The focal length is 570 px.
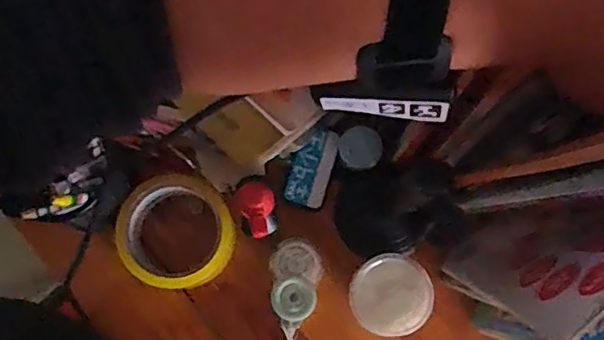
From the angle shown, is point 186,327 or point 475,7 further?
point 186,327

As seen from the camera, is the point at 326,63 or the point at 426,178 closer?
the point at 326,63

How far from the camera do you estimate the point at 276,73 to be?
230 mm

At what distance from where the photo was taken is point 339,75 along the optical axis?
234 mm

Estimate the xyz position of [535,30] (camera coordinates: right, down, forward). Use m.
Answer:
(0.094, -0.056, 0.228)

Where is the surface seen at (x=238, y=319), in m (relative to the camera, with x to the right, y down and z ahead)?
(-0.057, 0.135, 0.510)

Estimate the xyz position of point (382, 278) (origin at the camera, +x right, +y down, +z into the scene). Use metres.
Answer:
(0.067, 0.090, 0.468)

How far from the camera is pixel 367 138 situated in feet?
1.728

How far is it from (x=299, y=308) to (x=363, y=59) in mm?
325

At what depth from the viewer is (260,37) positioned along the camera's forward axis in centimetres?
21.9

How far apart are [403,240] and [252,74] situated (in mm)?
323

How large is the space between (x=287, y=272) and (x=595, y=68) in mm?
325

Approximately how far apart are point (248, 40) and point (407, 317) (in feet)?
1.043

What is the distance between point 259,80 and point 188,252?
1.099 feet

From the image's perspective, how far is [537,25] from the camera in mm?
227

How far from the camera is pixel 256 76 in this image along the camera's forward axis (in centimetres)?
22.8

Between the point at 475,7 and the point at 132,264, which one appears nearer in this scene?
the point at 475,7

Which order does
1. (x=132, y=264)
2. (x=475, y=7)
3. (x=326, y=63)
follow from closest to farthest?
(x=475, y=7), (x=326, y=63), (x=132, y=264)

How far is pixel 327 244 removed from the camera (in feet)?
1.718

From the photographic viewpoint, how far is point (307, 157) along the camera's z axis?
21.24 inches

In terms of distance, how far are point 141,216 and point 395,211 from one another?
9.00 inches

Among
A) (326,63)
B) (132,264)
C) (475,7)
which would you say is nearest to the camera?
(475,7)

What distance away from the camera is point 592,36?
0.782 feet
